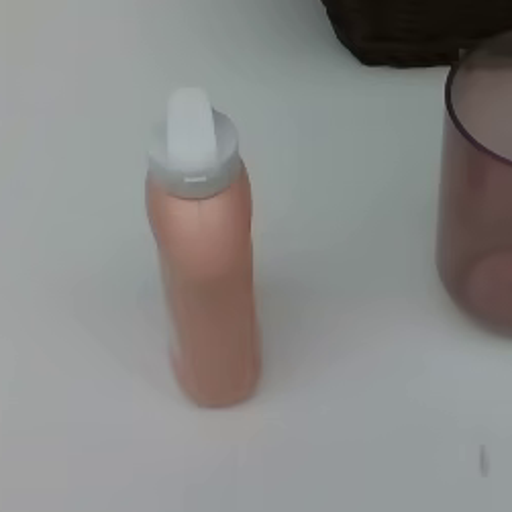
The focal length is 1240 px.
Could a parallel gripper set to 6 centimetres close around the pink bottle?
Options: Yes | No
Yes
What depth would a depth sensor at the camera report for the pink bottle?
Options: 37.3 centimetres | 12.1 centimetres | 21.2 centimetres
37.3 centimetres
